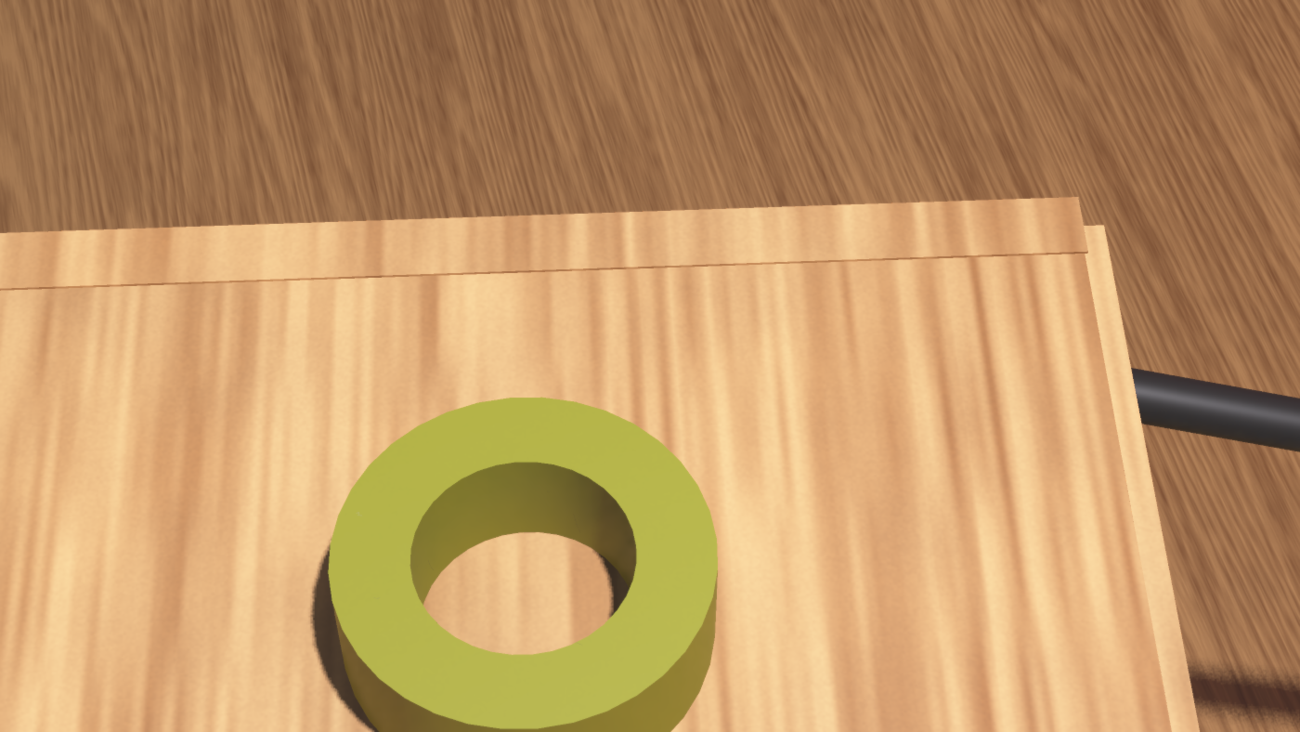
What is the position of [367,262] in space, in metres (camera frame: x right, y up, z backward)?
(-0.046, 0.017, -0.420)

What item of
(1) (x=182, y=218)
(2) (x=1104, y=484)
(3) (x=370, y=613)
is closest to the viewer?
(3) (x=370, y=613)

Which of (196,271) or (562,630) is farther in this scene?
(196,271)

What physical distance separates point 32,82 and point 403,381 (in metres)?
0.595

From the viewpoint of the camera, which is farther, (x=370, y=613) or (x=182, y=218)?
(x=182, y=218)

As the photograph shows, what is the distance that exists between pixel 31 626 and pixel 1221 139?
25.55 inches

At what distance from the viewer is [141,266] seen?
0.420m

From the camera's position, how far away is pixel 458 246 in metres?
0.422

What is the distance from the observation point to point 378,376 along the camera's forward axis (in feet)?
1.337

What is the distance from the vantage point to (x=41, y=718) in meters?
0.372

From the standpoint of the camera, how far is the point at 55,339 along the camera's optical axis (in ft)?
1.351

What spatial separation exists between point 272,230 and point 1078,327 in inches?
5.18

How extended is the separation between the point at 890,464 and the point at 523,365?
0.060 m

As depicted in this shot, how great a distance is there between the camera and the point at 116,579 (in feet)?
1.265

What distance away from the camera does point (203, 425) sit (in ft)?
1.319

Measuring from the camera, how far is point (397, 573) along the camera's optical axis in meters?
0.364

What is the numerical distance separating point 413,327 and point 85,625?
0.071 m

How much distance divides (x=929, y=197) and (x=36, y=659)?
591mm

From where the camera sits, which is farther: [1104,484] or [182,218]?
[182,218]

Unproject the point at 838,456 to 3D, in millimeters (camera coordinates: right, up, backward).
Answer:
(29, -14, -399)

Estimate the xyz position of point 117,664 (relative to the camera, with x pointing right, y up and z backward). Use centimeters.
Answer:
(-7.8, -4.3, -37.7)

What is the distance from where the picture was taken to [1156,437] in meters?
0.867

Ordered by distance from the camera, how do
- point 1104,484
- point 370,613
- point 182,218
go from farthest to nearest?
point 182,218 → point 1104,484 → point 370,613
